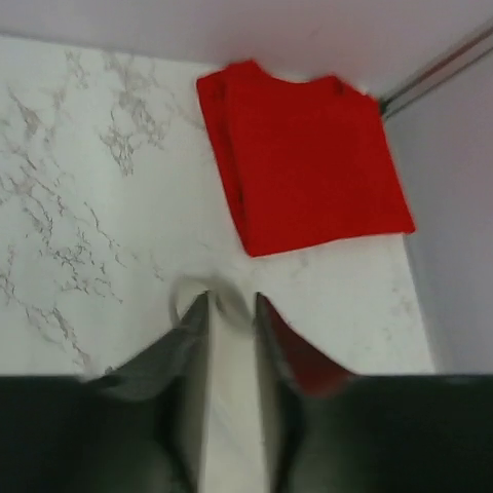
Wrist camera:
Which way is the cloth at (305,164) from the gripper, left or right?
Right.

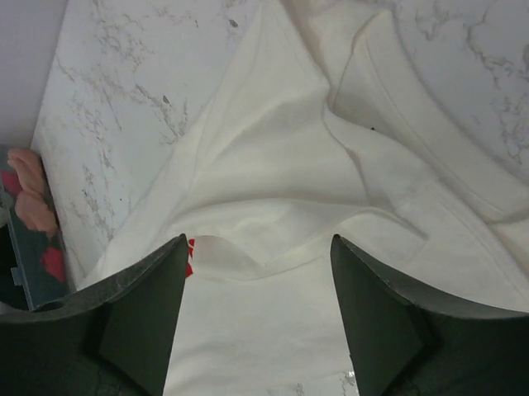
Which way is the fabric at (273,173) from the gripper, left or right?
Right.

